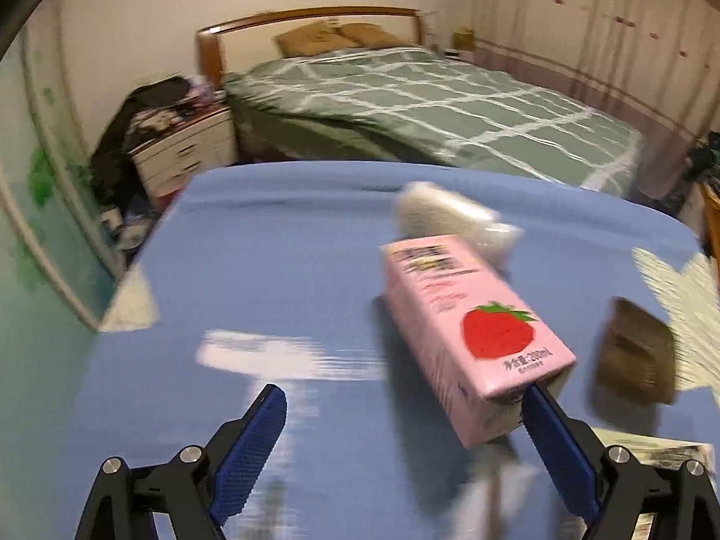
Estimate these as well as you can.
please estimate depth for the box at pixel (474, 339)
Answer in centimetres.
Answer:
The distance between the lens and the box at pixel (474, 339) is 11.9 centimetres.
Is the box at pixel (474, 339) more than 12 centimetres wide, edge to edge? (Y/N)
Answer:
N
